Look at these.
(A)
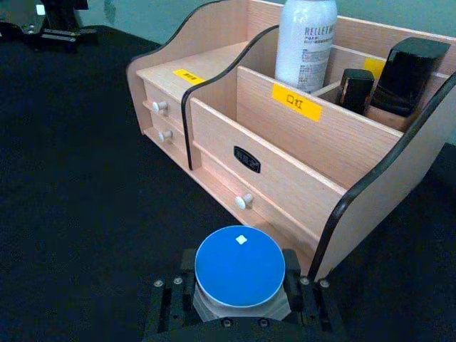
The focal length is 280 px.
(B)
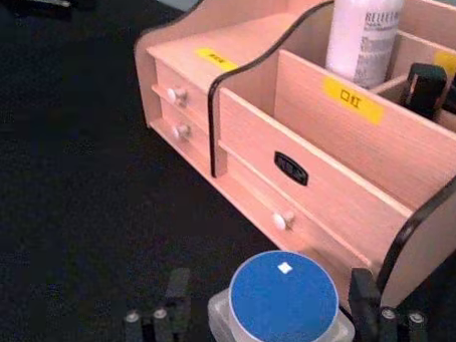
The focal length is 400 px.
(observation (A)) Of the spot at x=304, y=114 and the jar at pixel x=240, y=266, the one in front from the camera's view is the jar at pixel x=240, y=266.
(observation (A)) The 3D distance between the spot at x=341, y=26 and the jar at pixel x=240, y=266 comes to 26.5 centimetres.
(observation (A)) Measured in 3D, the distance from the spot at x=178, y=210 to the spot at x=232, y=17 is 26.2 centimetres.
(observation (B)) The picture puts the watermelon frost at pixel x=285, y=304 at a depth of 18.9 centimetres.
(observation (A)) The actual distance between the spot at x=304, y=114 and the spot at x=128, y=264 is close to 18.9 centimetres.
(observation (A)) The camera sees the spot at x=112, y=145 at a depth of 35.4 centimetres.
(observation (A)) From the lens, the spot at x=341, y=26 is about 28.4 centimetres away.
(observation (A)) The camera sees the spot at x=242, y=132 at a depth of 20.9 centimetres.
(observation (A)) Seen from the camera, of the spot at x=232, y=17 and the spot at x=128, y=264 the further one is the spot at x=232, y=17.
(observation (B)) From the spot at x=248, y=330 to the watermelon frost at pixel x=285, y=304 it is 2.2 centimetres.
